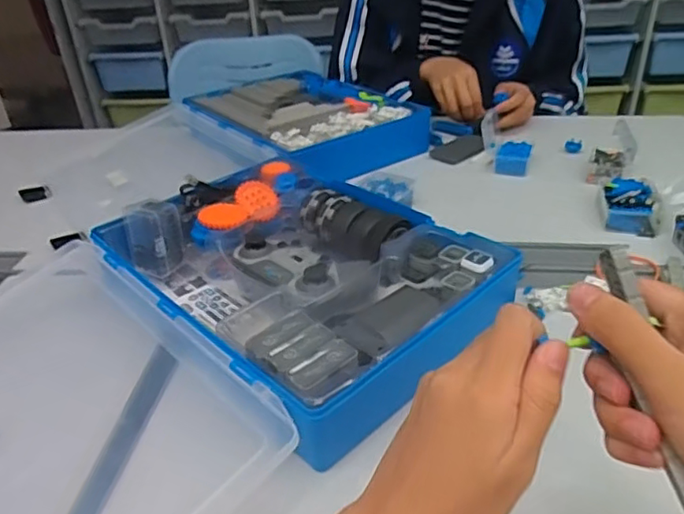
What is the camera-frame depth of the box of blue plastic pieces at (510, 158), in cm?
83.7
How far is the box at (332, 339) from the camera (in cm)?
57.5
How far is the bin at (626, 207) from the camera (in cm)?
70.3
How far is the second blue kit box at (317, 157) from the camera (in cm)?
94.4
